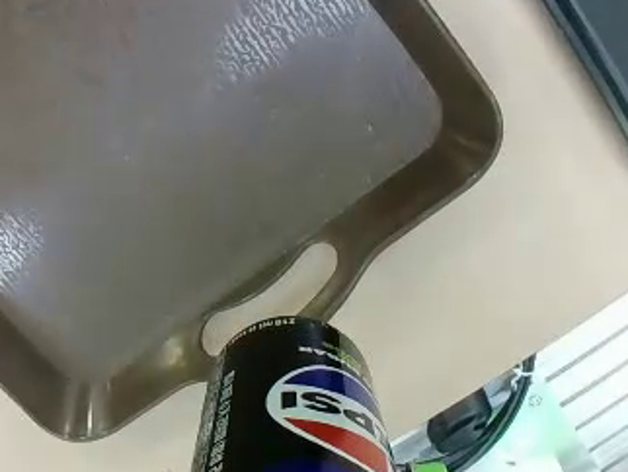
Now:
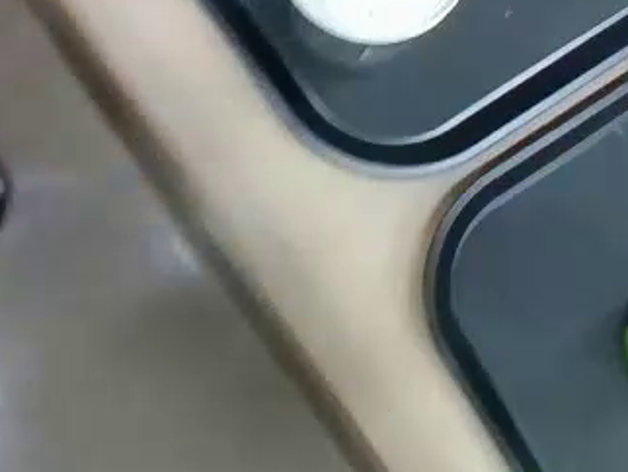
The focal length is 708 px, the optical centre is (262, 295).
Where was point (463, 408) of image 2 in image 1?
out of view
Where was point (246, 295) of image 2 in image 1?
out of view
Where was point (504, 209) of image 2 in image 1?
out of view
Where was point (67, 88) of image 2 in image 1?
out of view
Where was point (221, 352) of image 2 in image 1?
out of view
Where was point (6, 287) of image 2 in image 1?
out of view
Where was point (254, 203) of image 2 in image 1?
out of view
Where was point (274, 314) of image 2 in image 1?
out of view
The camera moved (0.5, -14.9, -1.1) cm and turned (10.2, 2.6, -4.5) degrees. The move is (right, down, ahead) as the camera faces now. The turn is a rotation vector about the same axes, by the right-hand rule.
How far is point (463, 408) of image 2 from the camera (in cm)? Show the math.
Same point in image 1: out of view, so can't triangulate
Depth ~ 32.4 cm
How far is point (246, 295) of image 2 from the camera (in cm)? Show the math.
Same point in image 1: out of view, so can't triangulate
Depth ~ 31.2 cm
